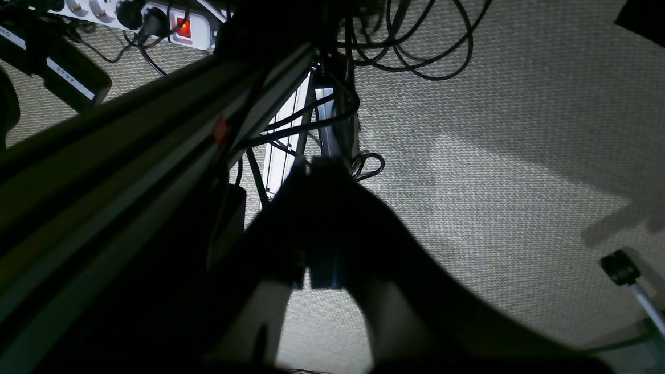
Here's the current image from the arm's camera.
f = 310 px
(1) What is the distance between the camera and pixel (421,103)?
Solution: 45.2 cm
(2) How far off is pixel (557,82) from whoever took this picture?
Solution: 41.9 cm
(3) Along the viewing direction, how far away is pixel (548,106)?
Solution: 43.6 cm
